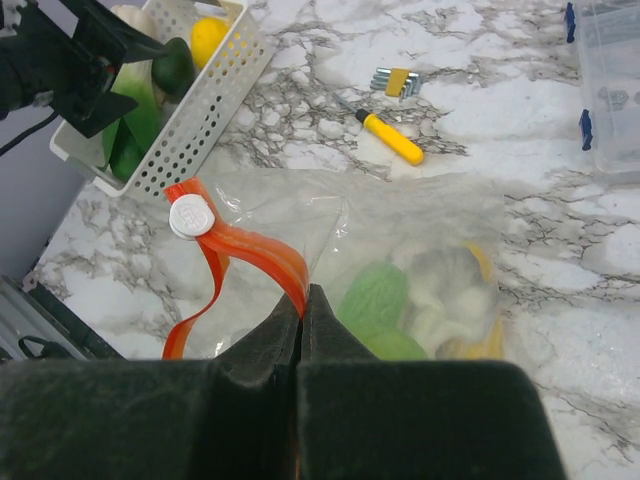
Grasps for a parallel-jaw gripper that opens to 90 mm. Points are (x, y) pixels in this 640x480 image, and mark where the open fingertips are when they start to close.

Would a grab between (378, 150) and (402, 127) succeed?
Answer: Yes

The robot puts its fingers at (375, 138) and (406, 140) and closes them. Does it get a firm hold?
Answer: No

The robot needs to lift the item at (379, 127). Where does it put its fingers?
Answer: [[376, 150], [400, 126]]

